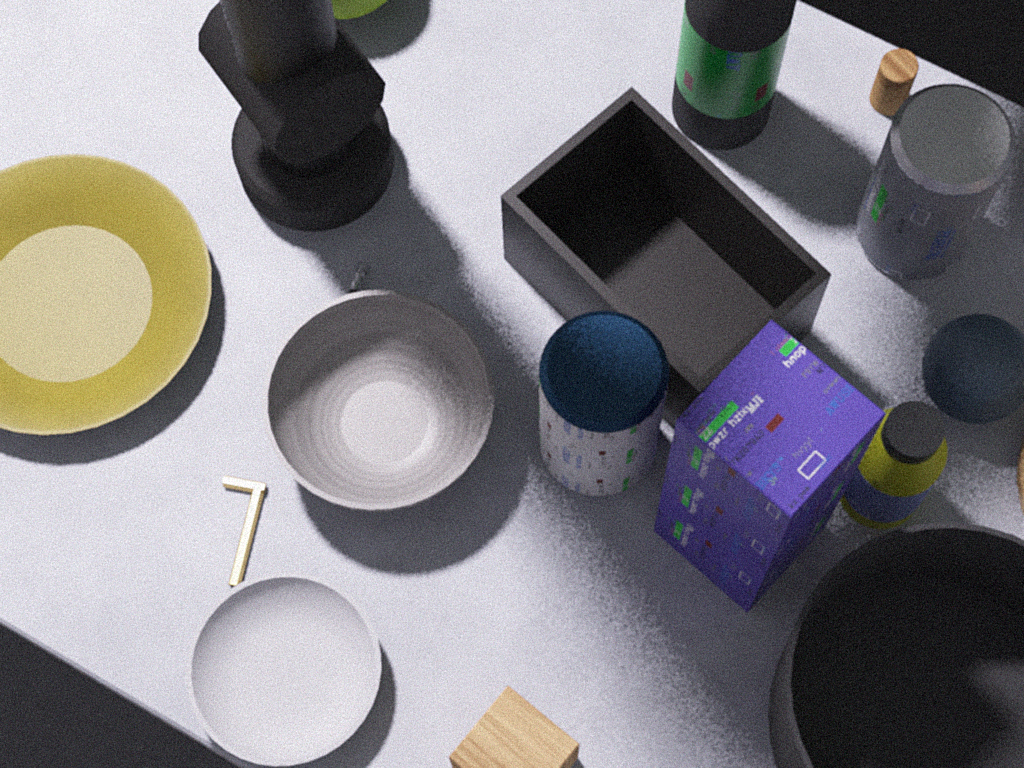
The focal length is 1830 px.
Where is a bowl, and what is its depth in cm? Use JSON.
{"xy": [378, 400], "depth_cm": 104.5}
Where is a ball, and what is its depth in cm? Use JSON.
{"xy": [975, 368], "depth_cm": 98.8}
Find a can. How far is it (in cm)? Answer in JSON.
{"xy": [934, 180], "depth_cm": 95.6}
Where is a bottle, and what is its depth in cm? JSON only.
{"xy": [897, 467], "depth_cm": 93.7}
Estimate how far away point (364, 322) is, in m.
1.039
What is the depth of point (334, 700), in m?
0.987
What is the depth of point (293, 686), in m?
0.990
